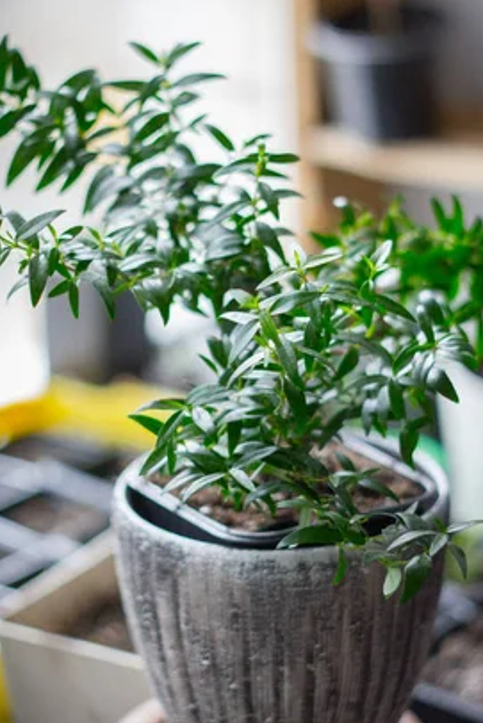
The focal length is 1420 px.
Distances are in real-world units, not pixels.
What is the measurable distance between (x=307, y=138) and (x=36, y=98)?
1.07m

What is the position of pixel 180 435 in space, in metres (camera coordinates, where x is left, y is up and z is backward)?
(0.03, -0.04, -0.69)

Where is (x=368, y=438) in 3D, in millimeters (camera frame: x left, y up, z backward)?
(-75, -46, -840)

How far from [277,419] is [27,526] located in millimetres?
703

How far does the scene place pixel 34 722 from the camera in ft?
3.48

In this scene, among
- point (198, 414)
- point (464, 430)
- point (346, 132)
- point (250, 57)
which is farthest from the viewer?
point (250, 57)

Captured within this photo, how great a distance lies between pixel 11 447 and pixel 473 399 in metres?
0.49

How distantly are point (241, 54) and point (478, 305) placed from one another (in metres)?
1.43

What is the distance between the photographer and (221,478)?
0.68 meters

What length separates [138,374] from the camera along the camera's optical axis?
1.71 metres

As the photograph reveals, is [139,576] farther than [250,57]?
No

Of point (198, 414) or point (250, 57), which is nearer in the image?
point (198, 414)

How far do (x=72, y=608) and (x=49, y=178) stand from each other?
472 mm

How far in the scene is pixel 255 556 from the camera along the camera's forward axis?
27.1 inches

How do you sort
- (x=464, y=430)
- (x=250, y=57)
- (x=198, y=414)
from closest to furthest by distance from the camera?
(x=198, y=414) < (x=464, y=430) < (x=250, y=57)

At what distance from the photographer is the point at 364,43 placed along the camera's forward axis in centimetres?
168

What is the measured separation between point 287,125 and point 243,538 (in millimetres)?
1300

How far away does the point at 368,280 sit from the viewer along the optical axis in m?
0.69

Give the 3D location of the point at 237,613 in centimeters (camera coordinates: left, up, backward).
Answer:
(0, -12, -70)

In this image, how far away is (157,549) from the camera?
28.0 inches

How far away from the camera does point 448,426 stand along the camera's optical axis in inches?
56.9

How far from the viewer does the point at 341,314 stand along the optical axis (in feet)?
2.34

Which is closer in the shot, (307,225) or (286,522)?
(286,522)
